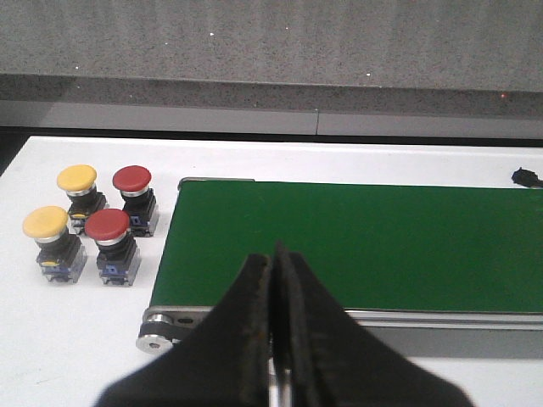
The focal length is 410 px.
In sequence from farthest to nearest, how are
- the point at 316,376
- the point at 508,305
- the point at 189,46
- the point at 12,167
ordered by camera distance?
the point at 189,46, the point at 12,167, the point at 508,305, the point at 316,376

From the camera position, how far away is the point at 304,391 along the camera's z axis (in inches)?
2.75

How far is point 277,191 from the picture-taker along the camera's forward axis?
429mm

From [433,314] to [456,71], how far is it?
0.381 meters

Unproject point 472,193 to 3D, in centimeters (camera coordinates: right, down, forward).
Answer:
(20.6, 0.9, 43.2)

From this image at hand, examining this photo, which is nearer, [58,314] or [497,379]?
[497,379]

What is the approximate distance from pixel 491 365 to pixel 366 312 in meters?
0.138

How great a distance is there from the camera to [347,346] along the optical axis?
7.2 centimetres

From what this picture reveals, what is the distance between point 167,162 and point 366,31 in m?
0.384

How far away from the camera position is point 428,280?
351mm

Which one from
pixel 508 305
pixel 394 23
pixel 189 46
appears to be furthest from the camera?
pixel 394 23

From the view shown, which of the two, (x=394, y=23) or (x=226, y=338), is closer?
(x=226, y=338)

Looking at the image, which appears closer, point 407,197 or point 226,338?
point 226,338

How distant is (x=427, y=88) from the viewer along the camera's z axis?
21.45 inches

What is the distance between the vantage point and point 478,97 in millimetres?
554

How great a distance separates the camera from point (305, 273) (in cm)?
10.5

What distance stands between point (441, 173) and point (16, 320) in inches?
20.38

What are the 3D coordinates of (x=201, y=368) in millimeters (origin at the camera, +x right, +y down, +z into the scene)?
(-11, 28, 64)

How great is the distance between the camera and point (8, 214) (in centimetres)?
48.8

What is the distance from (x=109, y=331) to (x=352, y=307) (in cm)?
22.2

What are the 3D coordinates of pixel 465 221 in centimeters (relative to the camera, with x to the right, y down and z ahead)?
(18.5, 3.5, 40.2)

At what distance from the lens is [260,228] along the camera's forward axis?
390mm

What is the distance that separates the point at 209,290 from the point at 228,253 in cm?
4.0
